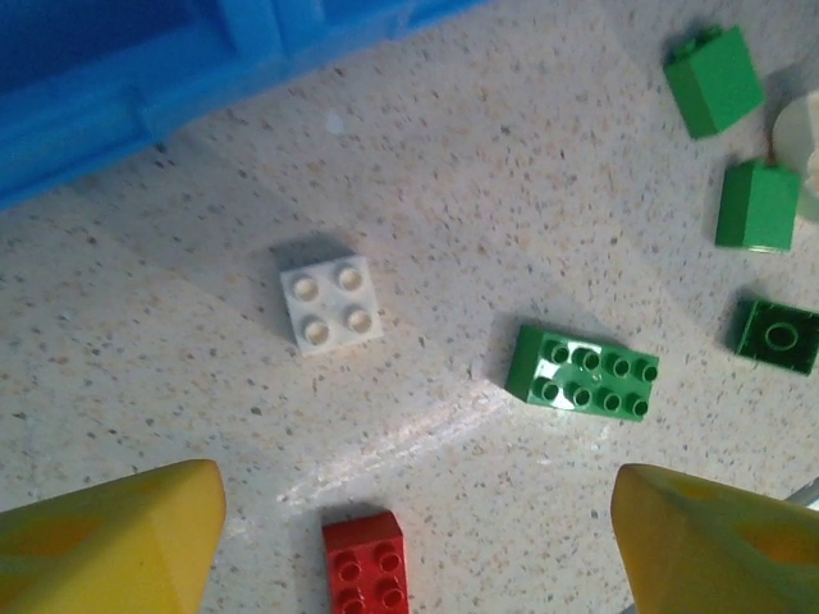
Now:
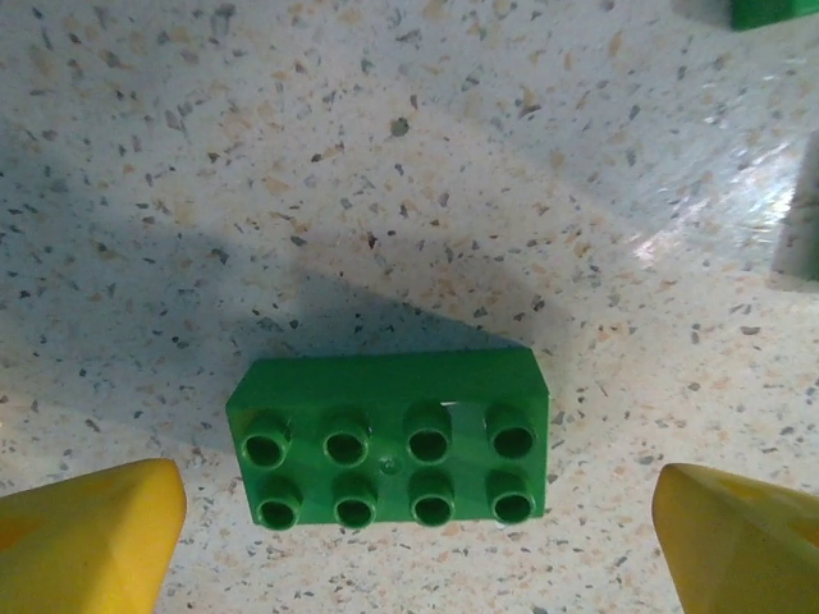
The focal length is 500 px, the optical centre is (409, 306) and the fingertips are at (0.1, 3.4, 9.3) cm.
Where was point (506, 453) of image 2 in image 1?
[646, 379]
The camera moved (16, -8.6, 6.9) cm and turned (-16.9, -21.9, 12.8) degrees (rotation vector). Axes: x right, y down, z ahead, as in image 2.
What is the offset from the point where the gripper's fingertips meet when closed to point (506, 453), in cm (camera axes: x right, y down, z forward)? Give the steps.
Match in image 1: (646, 379)
Lens distortion: small
With the camera's turn undone = (646, 379) rotated by (16.9, 21.9, -12.8) degrees = (955, 128)
Parallax in x = 955 − 506 = 449 px
Pixels from centre = 955 − 409 = 546 px
Depth = (focal length × move right − pixels from centre × move ahead) ÷ parallax = (500 × 16 − 546 × 6.9) ÷ 449 = (8000 − 3767.4) ÷ 449 = 4232.6 ÷ 449 = 9.4 cm
Right of the camera = (x − centre x) × depth ÷ focal length = (506 − 409) × 9.4 ÷ 500 = 1.8 cm
Down from the camera = (y − centre y) × depth ÷ focal length = (453 − 306) × 9.4 ÷ 500 = 2.8 cm
From the fingertips = (right, down, depth) − fingertips = (1.8, 2.8, 9.4) − (0.1, 3.4, 9.3) = (1.7, -0.6, 0.1) cm
Is that point where the fingertips would close? yes
